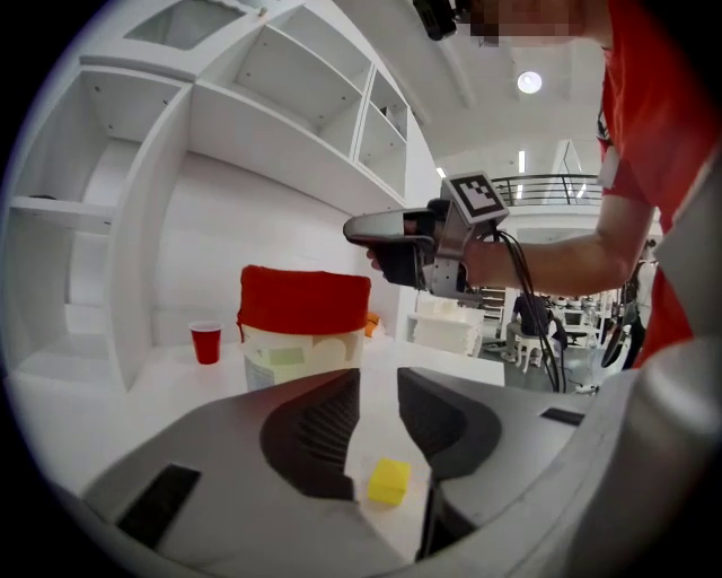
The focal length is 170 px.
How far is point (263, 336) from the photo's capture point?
162 mm

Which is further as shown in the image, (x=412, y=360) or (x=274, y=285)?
(x=412, y=360)

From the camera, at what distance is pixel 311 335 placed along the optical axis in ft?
0.552

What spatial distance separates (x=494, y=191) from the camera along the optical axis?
15.4 centimetres

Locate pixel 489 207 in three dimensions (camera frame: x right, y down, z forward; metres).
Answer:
(0.134, -0.090, 0.153)

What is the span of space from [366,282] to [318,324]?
0.077 meters

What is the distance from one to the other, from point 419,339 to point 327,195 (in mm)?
1041

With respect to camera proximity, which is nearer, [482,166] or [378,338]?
[378,338]

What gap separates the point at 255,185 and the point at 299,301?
1.543 ft

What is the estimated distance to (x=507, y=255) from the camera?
0.171 m

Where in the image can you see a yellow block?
(390, 480)

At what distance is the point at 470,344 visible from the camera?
43.07 inches

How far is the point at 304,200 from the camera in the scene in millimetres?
532

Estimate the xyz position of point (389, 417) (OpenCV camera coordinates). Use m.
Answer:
(0.031, 0.175, 0.199)

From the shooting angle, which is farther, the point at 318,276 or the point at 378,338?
the point at 378,338

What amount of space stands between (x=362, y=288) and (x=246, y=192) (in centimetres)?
46.9

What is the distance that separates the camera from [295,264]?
533 millimetres

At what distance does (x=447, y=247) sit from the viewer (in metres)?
0.170
